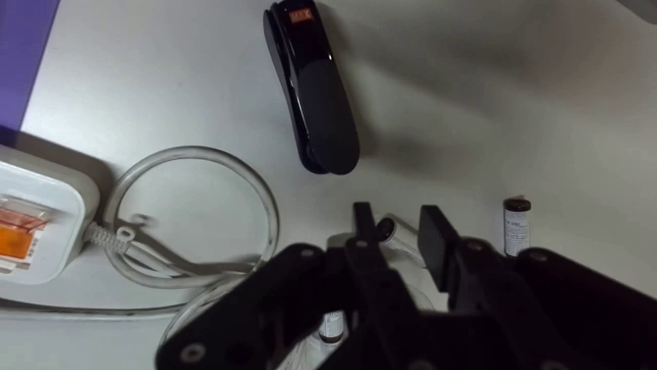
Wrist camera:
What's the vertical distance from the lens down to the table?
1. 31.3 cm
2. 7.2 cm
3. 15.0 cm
1. 31.3 cm
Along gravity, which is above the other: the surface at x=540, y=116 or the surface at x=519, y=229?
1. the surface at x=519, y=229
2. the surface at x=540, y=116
1. the surface at x=519, y=229
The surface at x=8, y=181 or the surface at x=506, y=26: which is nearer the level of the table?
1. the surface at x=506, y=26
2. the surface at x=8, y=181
1. the surface at x=506, y=26
